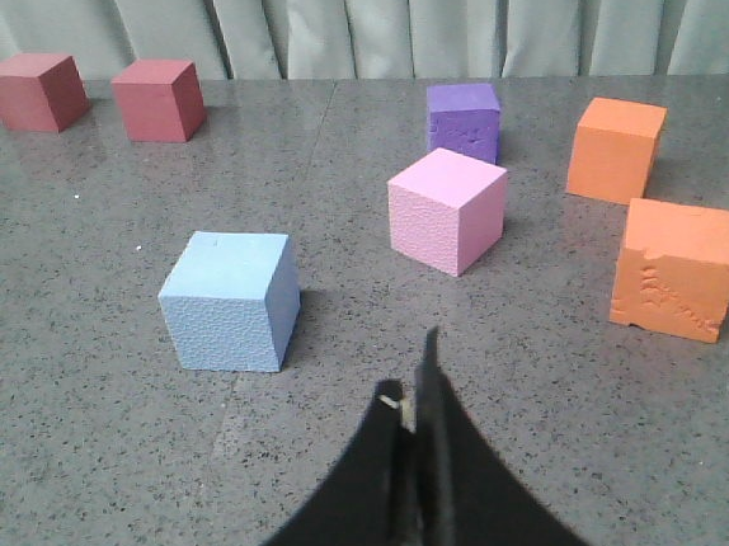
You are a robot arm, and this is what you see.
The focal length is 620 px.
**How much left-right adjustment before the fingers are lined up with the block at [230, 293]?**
9.9 cm left

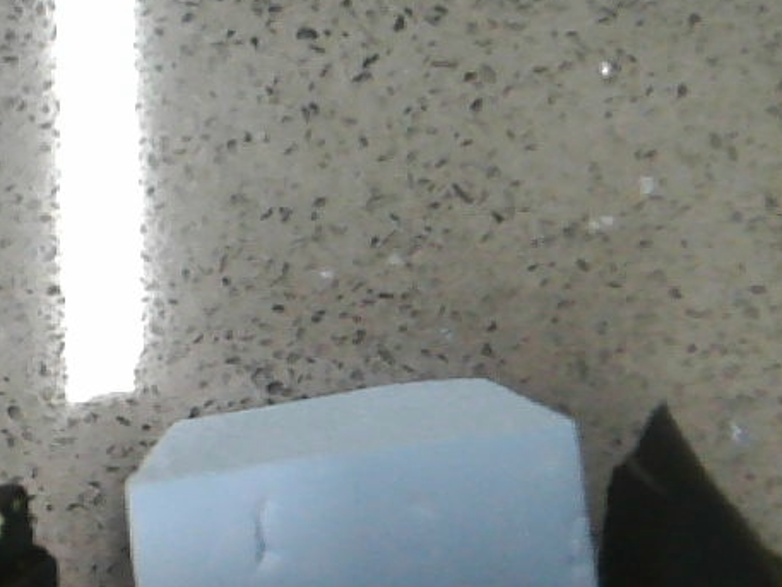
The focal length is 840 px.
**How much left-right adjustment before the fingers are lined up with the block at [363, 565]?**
0.4 cm right

